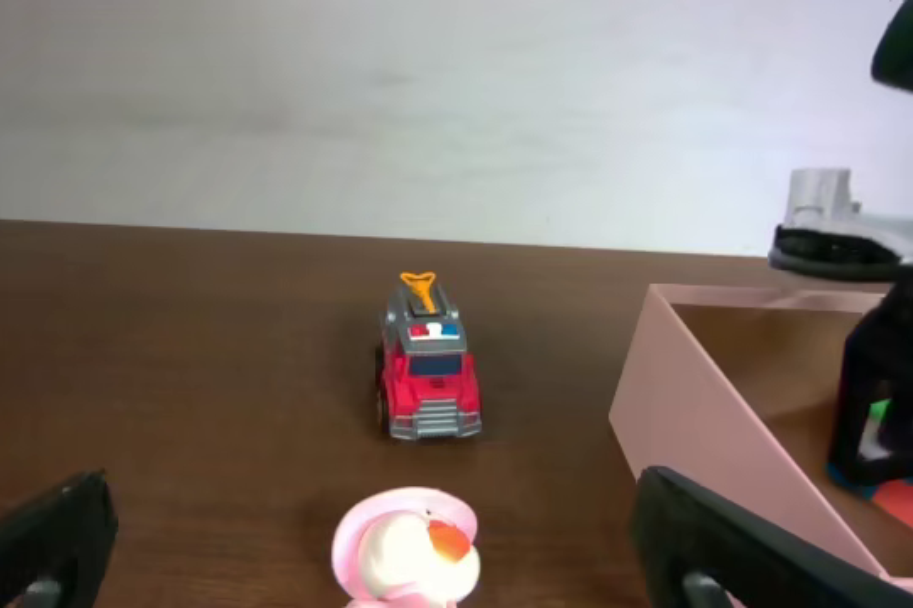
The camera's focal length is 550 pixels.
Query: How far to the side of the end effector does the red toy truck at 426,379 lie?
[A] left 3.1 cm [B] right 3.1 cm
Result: [B] right 3.1 cm
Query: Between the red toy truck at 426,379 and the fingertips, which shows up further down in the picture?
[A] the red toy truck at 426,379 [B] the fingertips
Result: [B] the fingertips
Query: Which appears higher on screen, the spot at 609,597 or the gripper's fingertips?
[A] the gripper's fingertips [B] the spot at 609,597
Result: [A] the gripper's fingertips
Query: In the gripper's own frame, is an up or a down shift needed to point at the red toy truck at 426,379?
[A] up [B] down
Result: [B] down
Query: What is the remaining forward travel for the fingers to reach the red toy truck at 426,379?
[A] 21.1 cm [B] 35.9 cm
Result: [A] 21.1 cm
